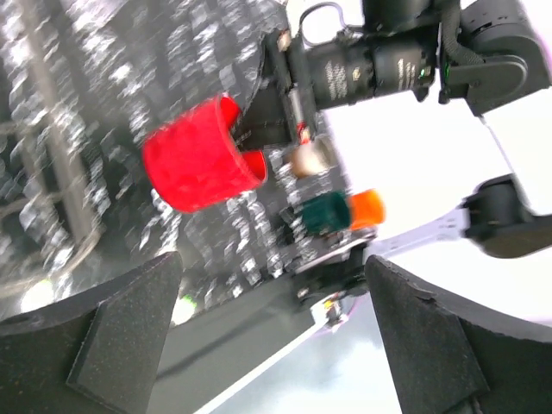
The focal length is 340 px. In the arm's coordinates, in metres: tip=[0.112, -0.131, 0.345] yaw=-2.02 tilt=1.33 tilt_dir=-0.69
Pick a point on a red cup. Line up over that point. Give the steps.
Red cup: pixel (196, 168)
Spot straight below the gripper: (59, 301)
Gap right in the picture ≈ 0.025 m
Gap up in the picture ≈ 0.095 m
Picture right, in the arm's axes = (cos(yaw), sin(yaw)) = (cos(-2.02), sin(-2.02)) = (-0.434, -0.901)
Picture up, in the arm's axes = (-sin(yaw), cos(yaw)) = (0.901, -0.434)
Move = gap right × picture right + gap up × picture up = 0.025 × (-0.434, -0.901) + 0.095 × (0.901, -0.434) = (0.075, -0.064) m
Goal = tip + move = (0.112, -0.131) + (0.075, -0.064) = (0.187, -0.195) m
Length of the move = √(0.075² + (-0.064)²) = 0.099 m
Lined up before moving (within 0.02 m)? 0.099 ≥ 0.02, so no
